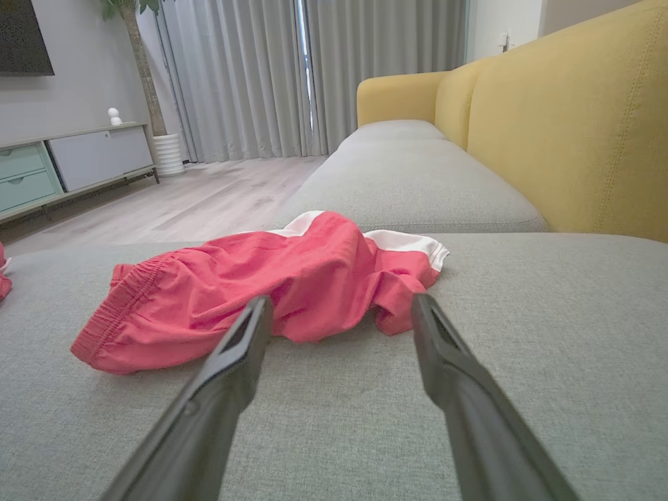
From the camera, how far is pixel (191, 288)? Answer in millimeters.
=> 250 mm.
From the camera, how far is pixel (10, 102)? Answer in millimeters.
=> 2143 mm.
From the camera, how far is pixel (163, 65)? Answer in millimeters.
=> 3607 mm.
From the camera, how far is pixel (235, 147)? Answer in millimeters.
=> 3855 mm.
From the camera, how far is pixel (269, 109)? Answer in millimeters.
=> 3653 mm.
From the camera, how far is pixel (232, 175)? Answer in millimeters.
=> 3045 mm.
